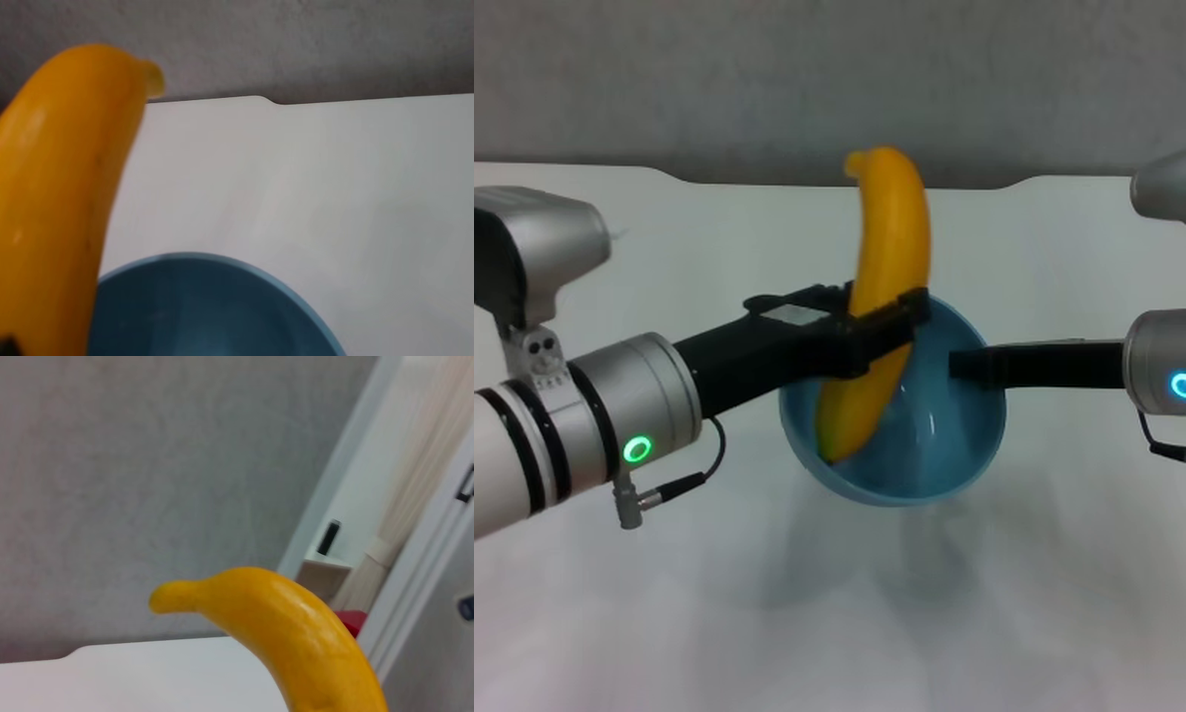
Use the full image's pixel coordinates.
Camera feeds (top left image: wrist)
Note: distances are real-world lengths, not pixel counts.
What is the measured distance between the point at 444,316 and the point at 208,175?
1.003ft

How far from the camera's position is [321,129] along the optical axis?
506 mm

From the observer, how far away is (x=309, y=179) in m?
0.45

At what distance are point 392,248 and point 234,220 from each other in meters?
0.16

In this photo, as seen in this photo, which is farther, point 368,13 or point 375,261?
point 368,13

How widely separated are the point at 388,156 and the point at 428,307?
16.4 cm

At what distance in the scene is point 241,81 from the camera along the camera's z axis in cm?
59.7

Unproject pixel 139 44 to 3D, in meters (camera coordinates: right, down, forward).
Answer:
(-0.136, -0.179, 0.599)

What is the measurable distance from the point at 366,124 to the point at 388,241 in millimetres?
159

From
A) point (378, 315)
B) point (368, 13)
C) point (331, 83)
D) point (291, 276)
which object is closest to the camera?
point (378, 315)

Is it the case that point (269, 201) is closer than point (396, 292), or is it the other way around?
point (396, 292)

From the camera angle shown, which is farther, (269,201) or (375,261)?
(269,201)

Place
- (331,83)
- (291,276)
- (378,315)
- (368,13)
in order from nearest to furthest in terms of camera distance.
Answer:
(378,315) < (291,276) < (368,13) < (331,83)

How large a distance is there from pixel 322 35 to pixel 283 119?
110mm

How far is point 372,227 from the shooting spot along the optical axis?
1.238 feet

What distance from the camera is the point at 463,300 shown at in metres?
0.30

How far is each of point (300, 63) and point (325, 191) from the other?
0.582 feet

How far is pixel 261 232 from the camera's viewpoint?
42.9cm

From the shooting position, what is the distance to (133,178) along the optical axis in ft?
1.96

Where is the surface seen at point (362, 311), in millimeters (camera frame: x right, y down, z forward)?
(87, 96, 327)

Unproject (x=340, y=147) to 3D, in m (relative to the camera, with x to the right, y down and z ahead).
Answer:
(0.103, -0.033, 0.470)

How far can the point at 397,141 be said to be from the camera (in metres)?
0.44

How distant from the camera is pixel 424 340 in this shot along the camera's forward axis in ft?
0.97
